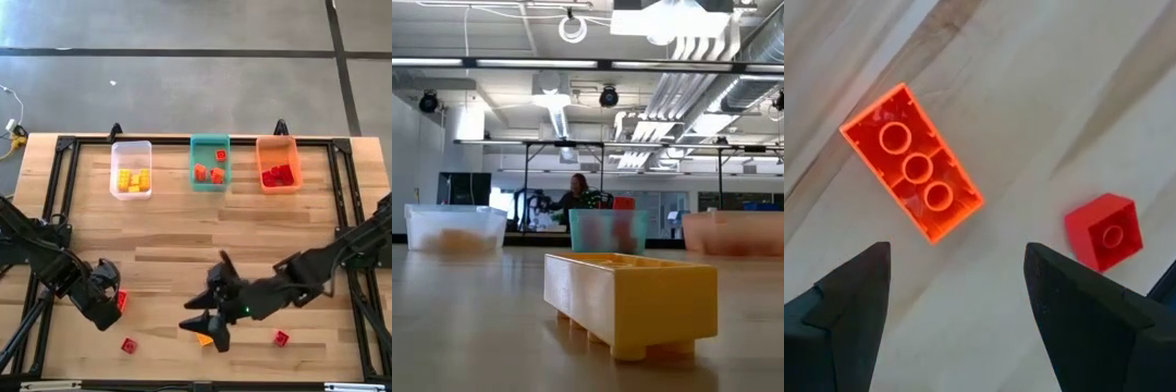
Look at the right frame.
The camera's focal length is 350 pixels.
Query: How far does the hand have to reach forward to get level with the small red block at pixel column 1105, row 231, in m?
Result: 0.07
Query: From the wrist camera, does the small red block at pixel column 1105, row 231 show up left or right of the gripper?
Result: right
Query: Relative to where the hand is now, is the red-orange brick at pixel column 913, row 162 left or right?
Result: left
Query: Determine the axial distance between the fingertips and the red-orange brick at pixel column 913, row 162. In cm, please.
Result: 5
